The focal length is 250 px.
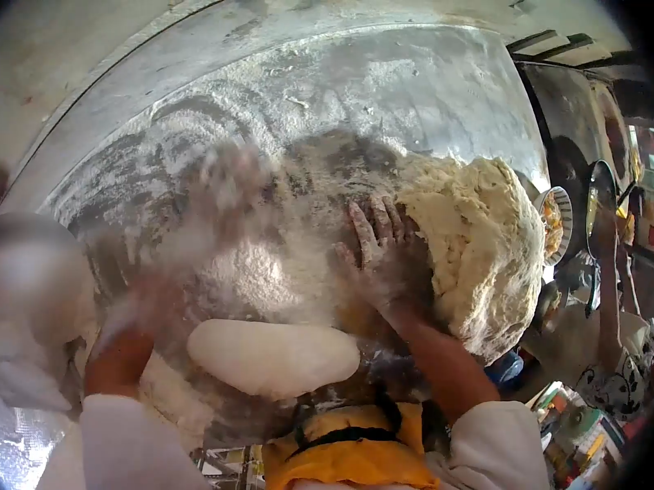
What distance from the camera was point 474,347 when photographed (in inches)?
13.97

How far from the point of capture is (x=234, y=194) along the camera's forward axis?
32.0 cm

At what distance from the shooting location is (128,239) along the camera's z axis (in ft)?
1.124

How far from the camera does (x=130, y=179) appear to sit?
321 millimetres

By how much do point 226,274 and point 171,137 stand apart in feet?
0.804

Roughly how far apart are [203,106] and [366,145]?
0.861 ft

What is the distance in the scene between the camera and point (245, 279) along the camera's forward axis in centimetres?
38.1

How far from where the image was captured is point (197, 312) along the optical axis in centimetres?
39.0

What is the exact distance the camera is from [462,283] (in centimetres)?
30.4

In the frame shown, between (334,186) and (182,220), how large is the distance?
0.243 m

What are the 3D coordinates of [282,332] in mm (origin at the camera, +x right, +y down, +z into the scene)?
(-72, 145, 397)

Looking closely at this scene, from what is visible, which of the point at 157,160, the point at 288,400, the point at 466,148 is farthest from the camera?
the point at 288,400

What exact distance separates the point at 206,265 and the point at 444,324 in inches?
15.54

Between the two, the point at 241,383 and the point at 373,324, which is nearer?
the point at 241,383

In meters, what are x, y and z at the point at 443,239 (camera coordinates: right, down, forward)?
(0.159, -0.008, 0.318)

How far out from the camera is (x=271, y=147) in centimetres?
34.3

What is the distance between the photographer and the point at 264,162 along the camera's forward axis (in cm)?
34.7

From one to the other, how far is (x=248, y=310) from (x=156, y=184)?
0.866 feet

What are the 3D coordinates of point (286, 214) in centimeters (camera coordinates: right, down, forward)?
(-6.1, -4.5, 37.2)

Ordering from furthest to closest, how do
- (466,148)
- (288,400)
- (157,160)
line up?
(288,400), (466,148), (157,160)

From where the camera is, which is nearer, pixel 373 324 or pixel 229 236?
pixel 229 236

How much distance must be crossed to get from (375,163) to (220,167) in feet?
0.746

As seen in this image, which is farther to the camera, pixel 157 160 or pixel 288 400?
pixel 288 400
